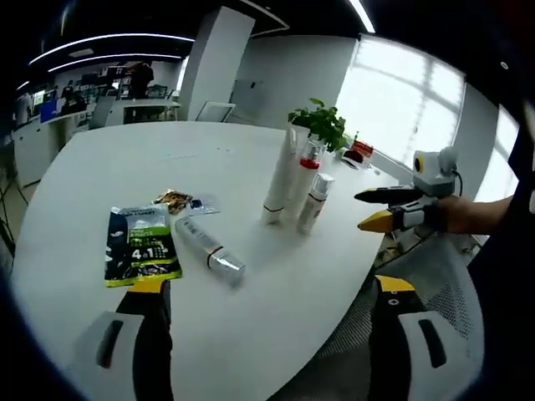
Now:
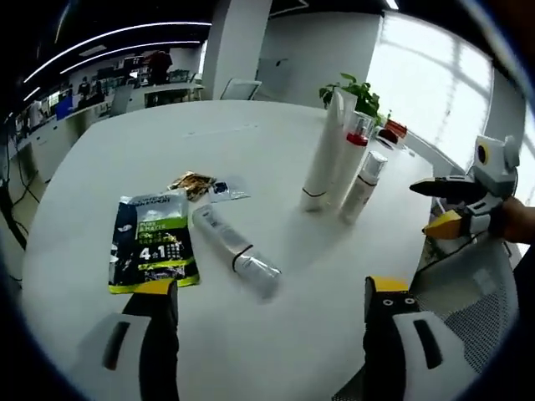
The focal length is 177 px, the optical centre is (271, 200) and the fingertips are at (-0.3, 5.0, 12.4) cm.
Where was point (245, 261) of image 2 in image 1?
[218, 258]
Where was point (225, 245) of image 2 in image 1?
[202, 246]
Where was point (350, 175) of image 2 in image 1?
[304, 193]
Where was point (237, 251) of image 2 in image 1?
[211, 250]
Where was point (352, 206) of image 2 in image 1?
[305, 219]
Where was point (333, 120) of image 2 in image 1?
[287, 149]
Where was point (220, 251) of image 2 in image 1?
[198, 251]
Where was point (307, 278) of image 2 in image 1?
[268, 275]
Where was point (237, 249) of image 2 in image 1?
[211, 249]
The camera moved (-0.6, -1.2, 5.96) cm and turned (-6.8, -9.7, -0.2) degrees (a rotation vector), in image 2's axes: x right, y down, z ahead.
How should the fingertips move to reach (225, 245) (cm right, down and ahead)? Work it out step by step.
In image 1: (202, 246)
Lens distortion: too large to triangulate
Estimated depth ~ 17.4 cm
Right of the camera ~ -4.8 cm
Down from the camera ~ 4.7 cm
Offset = (right, down, depth) - fingertips = (-4.8, 4.7, 17.4) - (-0.3, 5.0, 12.4) = (-4.5, -0.3, 5.0) cm
Between the fingers? no
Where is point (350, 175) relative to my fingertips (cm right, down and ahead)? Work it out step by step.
In image 1: (304, 193)
Lens distortion: too large to triangulate
Estimated depth ~ 26.7 cm
Right of the camera ~ 12.9 cm
Down from the camera ~ -4.0 cm
Offset = (right, down, depth) - fingertips = (12.9, -4.0, 26.7) - (-0.3, 5.0, 12.4) = (13.2, -9.0, 14.3) cm
Between the fingers? no
